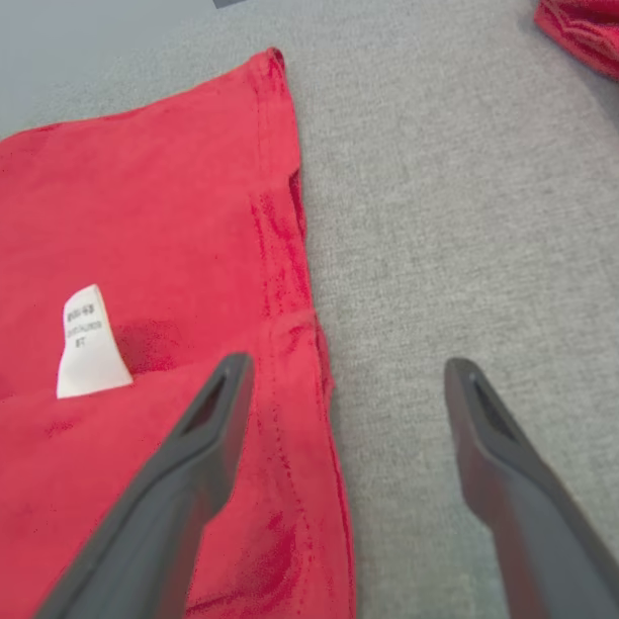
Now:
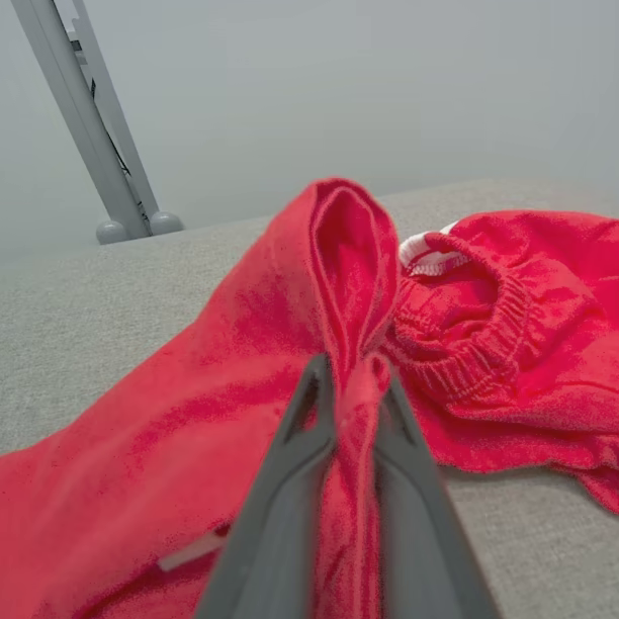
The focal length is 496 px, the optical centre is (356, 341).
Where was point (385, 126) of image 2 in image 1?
out of view
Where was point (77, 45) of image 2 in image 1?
out of view
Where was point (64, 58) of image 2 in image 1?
out of view
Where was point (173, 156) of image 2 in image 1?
out of view
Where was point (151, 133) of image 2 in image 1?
out of view
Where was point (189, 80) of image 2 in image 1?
out of view
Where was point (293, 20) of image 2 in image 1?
out of view
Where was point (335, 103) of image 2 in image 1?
out of view
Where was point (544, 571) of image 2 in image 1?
out of view
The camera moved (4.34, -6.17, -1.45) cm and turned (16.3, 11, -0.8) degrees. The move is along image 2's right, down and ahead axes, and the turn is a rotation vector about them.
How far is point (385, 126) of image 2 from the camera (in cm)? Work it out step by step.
In image 1: out of view, so can't triangulate
Depth by eye ≈ 61.8 cm
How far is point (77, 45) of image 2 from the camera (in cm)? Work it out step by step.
In image 1: out of view, so can't triangulate
Depth by eye ≈ 52.1 cm
